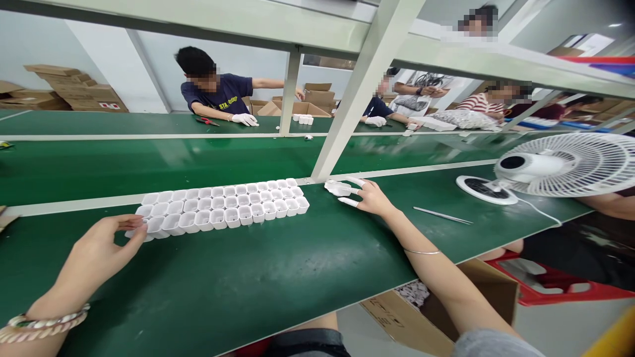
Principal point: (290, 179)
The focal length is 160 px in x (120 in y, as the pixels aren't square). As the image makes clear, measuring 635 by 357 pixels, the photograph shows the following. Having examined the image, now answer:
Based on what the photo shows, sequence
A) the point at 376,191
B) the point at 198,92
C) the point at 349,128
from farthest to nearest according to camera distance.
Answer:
the point at 198,92, the point at 376,191, the point at 349,128

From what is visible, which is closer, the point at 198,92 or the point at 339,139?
the point at 339,139

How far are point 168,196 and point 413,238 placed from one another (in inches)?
22.09

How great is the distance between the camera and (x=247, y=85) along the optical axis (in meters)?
1.044

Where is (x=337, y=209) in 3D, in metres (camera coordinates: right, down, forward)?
(0.132, 0.111, 0.440)

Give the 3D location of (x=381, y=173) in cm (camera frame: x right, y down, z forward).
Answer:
(31.8, -2.9, 55.0)

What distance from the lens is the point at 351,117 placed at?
12.96 inches

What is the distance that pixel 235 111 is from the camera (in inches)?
43.57

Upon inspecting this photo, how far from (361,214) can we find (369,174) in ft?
0.627

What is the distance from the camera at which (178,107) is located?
273.2 cm

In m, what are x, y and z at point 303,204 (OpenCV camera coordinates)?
(0.034, 0.083, 0.403)

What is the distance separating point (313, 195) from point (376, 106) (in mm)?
1429

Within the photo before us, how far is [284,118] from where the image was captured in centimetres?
71.9

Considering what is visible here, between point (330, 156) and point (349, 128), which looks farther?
point (330, 156)

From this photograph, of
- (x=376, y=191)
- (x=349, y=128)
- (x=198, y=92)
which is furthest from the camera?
(x=198, y=92)

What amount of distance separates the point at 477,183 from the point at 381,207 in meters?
0.570

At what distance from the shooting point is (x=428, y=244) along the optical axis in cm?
33.1

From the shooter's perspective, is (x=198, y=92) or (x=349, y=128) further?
(x=198, y=92)

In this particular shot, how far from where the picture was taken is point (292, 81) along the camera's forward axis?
1.972 ft

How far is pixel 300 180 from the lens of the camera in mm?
524

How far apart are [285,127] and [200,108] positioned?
0.539 m

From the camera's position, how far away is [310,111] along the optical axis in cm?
156.4

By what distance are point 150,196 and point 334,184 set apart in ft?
1.529
